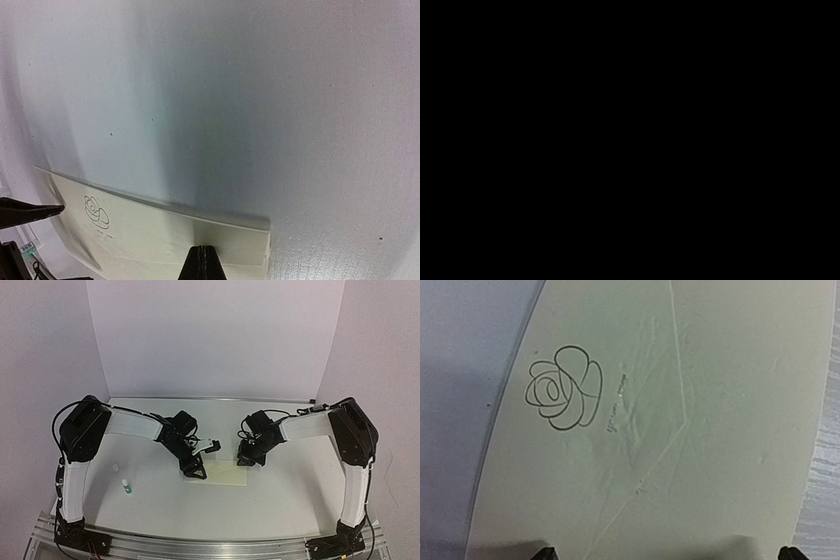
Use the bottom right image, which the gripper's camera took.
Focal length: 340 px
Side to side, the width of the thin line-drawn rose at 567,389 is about 2.5cm.
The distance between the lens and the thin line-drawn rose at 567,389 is 10.2cm.
